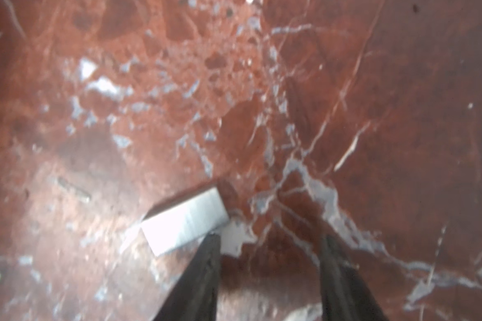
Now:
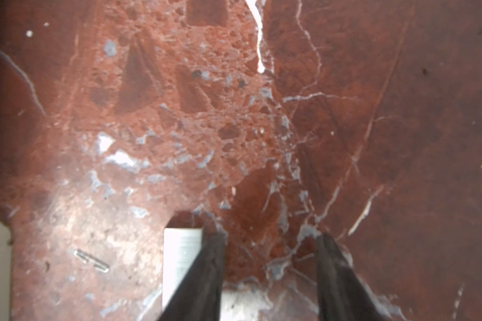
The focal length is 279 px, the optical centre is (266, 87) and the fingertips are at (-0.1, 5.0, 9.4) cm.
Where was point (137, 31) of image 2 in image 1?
out of view
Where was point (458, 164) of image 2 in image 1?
[445, 102]
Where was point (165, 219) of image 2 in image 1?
[149, 149]
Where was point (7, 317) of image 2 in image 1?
out of view
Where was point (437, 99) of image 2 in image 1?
[427, 36]
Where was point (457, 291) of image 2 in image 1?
[440, 229]
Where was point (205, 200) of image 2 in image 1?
[190, 130]
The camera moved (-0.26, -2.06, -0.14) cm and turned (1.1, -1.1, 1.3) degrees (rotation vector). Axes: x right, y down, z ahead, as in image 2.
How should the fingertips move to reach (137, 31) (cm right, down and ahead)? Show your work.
Match in image 1: out of view, so can't triangulate
Depth: about 9.6 cm
Right of the camera = (x - centre x) * depth / focal length = (137 - 266) * 9.6 / 279 = -4.4 cm
Down from the camera = (y - centre y) * depth / focal length = (31 - 87) * 9.6 / 279 = -1.9 cm
Offset = (right, down, depth) - fingertips = (-4.4, -1.9, 9.6) - (-0.1, 5.0, 9.4) = (-4.3, -6.9, 0.2) cm
Would closing now pinch that exact spot? no
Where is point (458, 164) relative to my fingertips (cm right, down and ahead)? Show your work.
Match in image 1: (445, 102)
Lens distortion: small
With the camera's turn undone = (445, 102) rotated by (-1.1, 1.1, -1.3) degrees = (453, 103)
Parallax in y = 103 - 164 = -61 px
Pixels from centre = 103 - 87 = 16 px
Depth = (focal length * move down - pixels from centre * move ahead) / parallax = (279 * (-2.06) - 16 * (-0.14)) / (-61) = (-574.74 - (-2.24)) / (-61) = -572.5 / (-61) = 9.4 cm
Right of the camera: about 6.5 cm
Down from the camera: about 2.4 cm
Offset = (right, down, depth) - fingertips = (6.5, 2.4, 9.4) - (-0.1, 5.0, 9.4) = (6.6, -2.6, 0.0) cm
Would closing now pinch that exact spot? no
